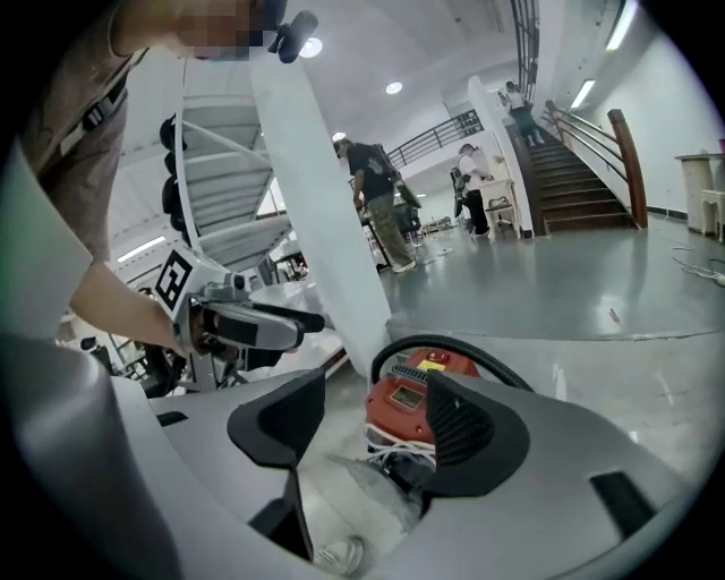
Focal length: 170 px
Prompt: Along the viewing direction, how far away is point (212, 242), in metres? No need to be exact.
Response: approximately 0.59 metres

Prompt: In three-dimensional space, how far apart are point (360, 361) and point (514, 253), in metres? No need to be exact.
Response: approximately 1.53 metres

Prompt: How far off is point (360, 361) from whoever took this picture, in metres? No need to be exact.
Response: approximately 0.87 metres

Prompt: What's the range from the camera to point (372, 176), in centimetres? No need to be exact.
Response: approximately 146 centimetres

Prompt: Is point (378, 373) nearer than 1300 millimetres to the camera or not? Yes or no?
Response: yes

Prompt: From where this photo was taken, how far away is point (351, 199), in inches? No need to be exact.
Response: approximately 30 inches

